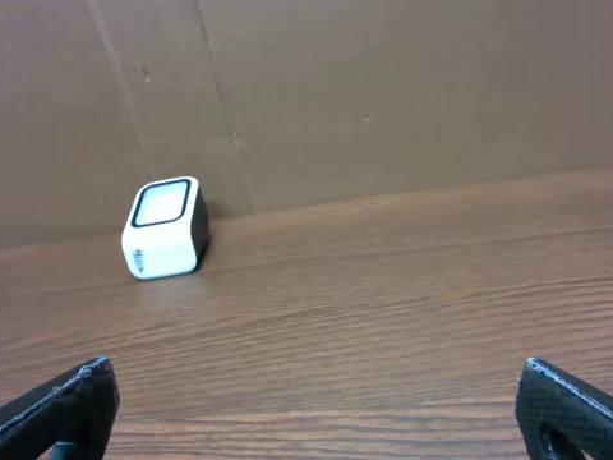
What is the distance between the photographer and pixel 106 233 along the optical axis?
706 millimetres

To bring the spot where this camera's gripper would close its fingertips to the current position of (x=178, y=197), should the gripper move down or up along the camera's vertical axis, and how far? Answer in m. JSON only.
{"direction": "up", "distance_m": 0.077}

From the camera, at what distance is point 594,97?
0.530m

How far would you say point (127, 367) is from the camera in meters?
0.389

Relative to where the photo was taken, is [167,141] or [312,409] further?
[167,141]

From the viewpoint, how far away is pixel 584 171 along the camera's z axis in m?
0.564

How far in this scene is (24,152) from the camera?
0.661 metres

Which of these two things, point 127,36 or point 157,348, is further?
point 127,36

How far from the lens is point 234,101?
0.586m

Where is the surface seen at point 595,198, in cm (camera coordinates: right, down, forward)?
(35.2, -3.8, 49.3)

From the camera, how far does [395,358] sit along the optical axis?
0.334 m

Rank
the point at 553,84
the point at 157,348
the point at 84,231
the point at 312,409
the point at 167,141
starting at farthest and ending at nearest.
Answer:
the point at 84,231 > the point at 167,141 > the point at 553,84 > the point at 157,348 > the point at 312,409

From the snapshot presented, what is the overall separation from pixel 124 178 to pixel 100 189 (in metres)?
0.051

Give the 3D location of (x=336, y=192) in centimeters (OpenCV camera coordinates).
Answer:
(4.6, -5.8, 63.2)

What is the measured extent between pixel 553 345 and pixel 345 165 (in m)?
0.373

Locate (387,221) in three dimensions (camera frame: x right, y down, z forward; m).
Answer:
(0.107, -0.011, 0.547)

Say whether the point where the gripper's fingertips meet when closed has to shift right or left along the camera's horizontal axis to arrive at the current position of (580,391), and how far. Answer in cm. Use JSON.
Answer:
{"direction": "right", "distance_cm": 4.8}

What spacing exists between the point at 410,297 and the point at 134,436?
0.862 ft

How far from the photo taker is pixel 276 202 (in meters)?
0.651

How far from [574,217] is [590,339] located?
20.2 cm

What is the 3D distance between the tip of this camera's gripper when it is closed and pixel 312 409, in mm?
234

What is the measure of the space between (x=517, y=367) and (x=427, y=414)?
0.080 meters

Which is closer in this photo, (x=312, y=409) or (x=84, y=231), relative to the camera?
(x=312, y=409)

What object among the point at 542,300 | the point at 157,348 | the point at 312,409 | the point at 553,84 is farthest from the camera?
the point at 553,84

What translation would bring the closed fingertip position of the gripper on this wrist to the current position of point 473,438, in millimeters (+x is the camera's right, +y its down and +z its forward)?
(105, 99, 166)

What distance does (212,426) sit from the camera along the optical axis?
1.019 feet

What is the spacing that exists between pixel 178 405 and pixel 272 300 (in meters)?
0.140
